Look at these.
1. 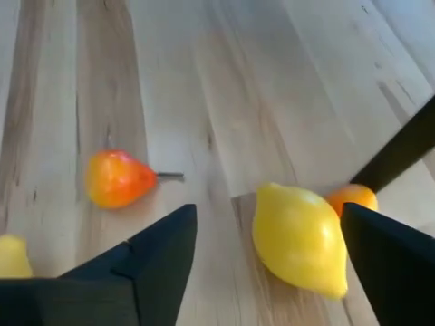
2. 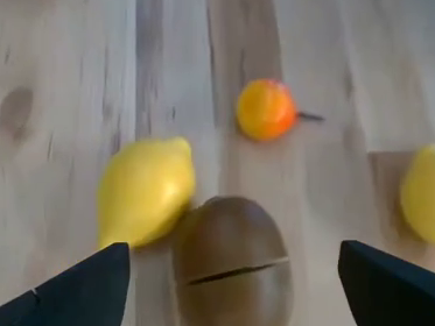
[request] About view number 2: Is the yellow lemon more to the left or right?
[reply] Left
